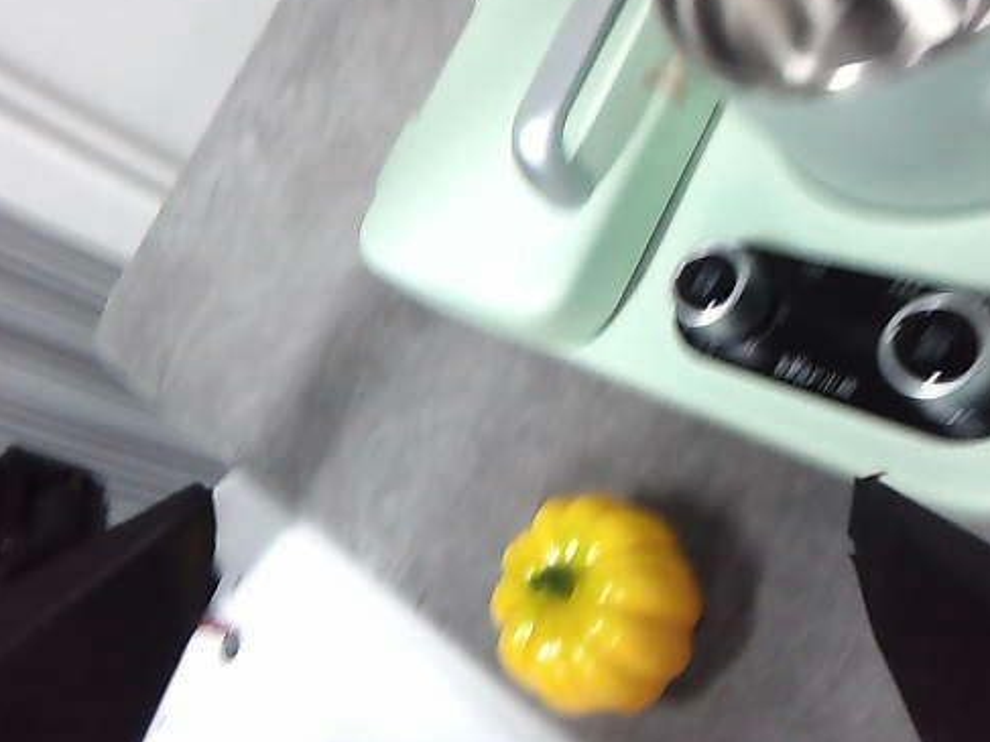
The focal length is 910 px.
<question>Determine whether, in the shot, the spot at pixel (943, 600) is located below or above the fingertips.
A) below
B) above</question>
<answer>A</answer>
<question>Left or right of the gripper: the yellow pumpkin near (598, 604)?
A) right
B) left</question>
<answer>A</answer>
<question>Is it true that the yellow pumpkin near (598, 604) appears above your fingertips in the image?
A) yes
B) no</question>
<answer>B</answer>
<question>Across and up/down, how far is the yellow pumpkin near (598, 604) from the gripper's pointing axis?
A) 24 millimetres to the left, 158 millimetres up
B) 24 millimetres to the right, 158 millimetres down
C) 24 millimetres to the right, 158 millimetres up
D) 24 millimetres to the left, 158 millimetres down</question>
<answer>B</answer>
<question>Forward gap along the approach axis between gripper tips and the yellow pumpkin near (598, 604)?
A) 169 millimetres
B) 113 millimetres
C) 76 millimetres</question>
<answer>A</answer>
